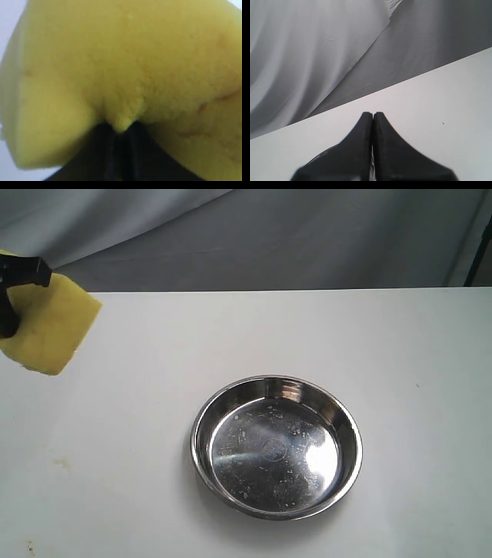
depth separation pixel column 163, row 178 to pixel column 60, row 142 (inches) ... 1.6
farther of pixel column 144, row 121 and pixel column 150, row 170 ... pixel column 144, row 121
pixel column 54, row 118 depth estimate (inches) ... 4.1
pixel column 222, row 58 distance from lens (inches) ... 3.9
pixel column 160, row 33 depth (from camera) (inches) ... 3.8
range pixel column 160, row 33 to pixel column 54, row 118 (inches) ... 2.1
